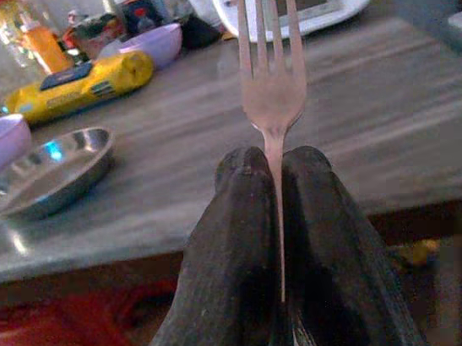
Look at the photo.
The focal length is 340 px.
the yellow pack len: 0.259 m
